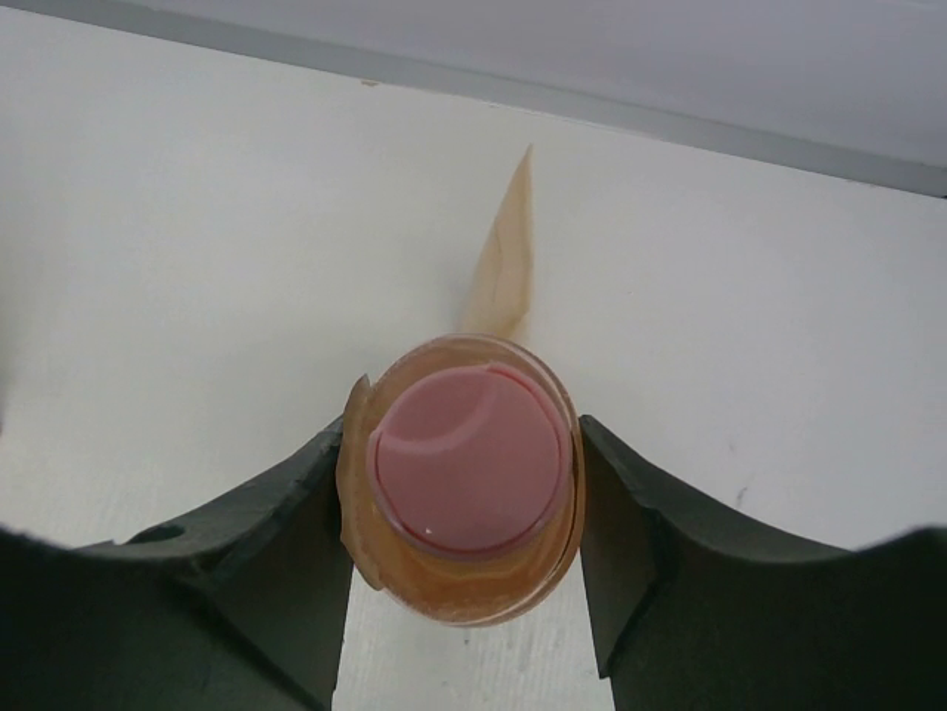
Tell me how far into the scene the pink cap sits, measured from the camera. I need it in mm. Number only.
95
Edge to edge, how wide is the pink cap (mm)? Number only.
34
